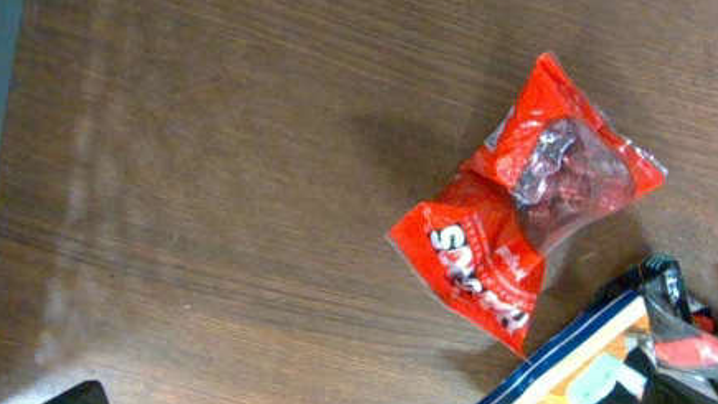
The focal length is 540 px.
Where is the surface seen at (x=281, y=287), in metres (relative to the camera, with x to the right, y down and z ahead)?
(-0.050, 0.056, 0.350)

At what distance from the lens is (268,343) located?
35.5cm

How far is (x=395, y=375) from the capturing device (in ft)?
1.17

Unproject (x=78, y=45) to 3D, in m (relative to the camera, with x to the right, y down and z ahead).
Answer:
(-0.171, -0.096, 0.335)

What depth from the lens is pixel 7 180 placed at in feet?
1.13

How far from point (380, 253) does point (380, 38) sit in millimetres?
134

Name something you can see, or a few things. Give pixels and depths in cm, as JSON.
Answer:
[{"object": "red snack bag", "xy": [527, 210], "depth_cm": 31.1}]

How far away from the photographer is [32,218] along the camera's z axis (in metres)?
0.35

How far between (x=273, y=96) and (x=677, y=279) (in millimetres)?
276

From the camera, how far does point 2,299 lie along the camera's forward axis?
35.5 centimetres

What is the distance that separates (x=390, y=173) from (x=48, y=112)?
0.22m

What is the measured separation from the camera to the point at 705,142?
1.090 feet

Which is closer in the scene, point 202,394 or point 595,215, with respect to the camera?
point 595,215

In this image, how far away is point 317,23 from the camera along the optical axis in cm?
33.0

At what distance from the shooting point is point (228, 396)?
36.0 cm

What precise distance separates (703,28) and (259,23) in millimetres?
273

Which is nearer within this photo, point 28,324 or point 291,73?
point 291,73

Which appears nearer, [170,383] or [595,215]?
[595,215]
